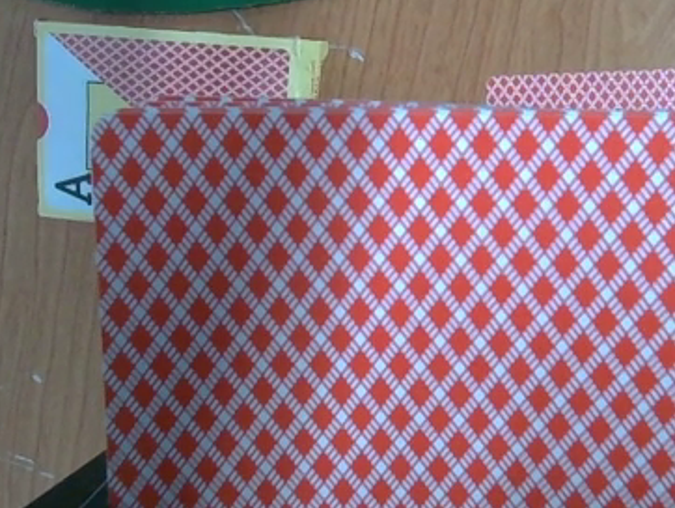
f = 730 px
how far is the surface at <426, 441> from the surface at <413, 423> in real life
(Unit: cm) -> About 0.2 cm, straight-line.
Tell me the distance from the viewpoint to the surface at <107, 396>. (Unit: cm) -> About 7.6 cm.
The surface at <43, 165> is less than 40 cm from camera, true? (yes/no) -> yes
